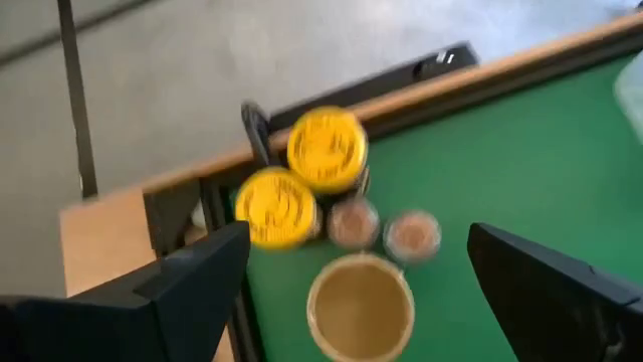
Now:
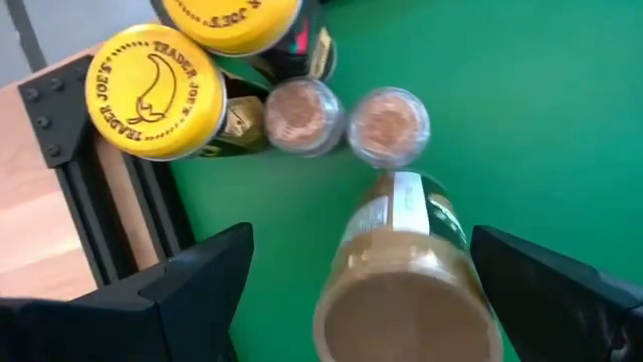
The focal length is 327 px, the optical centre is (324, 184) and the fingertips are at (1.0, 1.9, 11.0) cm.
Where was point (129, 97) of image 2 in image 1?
[261, 212]
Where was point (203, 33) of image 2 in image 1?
[311, 180]
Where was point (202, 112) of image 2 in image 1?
[303, 224]
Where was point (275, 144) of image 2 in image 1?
[335, 241]
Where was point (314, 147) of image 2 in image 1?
[362, 244]
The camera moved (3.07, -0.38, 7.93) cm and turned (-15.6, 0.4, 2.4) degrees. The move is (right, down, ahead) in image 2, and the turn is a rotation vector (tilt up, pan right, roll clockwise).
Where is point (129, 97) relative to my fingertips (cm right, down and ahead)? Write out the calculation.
Same point in image 1: (261, 212)
Lens distortion: small
Without the rotation = (261, 212) rotated by (15.6, -0.4, -2.4) degrees = (257, 125)
Shift in x = 257 − 129 = 128 px
Pixels from centre = 257 − 324 = -67 px
Depth = (focal length × move right − pixels from centre × move ahead) / shift = (327 × 3.07 − (-67) × 7.93) / 128 = (1003.89 − (-531.31)) / 128 = 1535.2 / 128 = 12.0 cm
Right of the camera = (x − centre x) × depth / focal length = (129 − 324) × 12.0 / 327 = -7.2 cm
Down from the camera = (y − centre y) × depth / focal length = (97 − 184) × 12.0 / 327 = -3.2 cm
From the fingertips = (right, down, depth) − fingertips = (-7.2, -3.2, 12.0) − (1.0, 1.9, 11.0) = (-8.2, -5.1, 1.0) cm
Between the fingers? no
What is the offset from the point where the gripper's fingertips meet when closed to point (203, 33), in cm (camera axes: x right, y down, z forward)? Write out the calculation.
Same point in image 1: (311, 180)
Lens distortion: small
Without the rotation = (311, 180) rotated by (15.6, -0.4, -2.4) degrees = (306, 89)
Shift in x = 306 − 203 = 103 px
Pixels from centre = 306 − 324 = -18 px
Depth = (focal length × move right − pixels from centre × move ahead) / shift = (327 × 3.07 − (-18) × 7.93) / 103 = (1003.89 − (-142.74)) / 103 = 1146.63 / 103 = 11.1 cm
Right of the camera = (x − centre x) × depth / focal length = (203 − 324) × 11.1 / 327 = -4.1 cm
Down from the camera = (y − centre y) × depth / focal length = (33 − 184) × 11.1 / 327 = -5.1 cm
From the fingertips = (right, down, depth) − fingertips = (-4.1, -5.1, 11.1) − (1.0, 1.9, 11.0) = (-5.1, -7.0, 0.1) cm
Between the fingers? no
